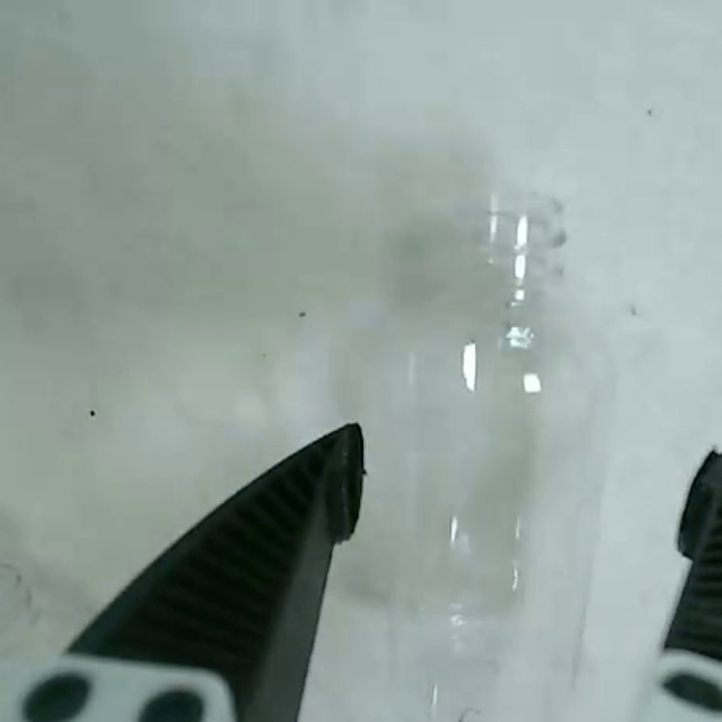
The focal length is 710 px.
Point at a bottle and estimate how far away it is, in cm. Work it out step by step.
Location: (505, 365)
Opposite edges: (409, 472), (599, 477)
Size in the image = √((599 − 409)² + (477 − 472)²) = 190 px
Actual size ≈ 4.4 cm
Distance from the camera = focal length × actual size / size in the image = 710 × 4.4 / 190 = 16.4 cm
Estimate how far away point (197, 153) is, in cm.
13.8
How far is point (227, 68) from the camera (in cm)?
13.3
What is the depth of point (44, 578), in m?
0.169
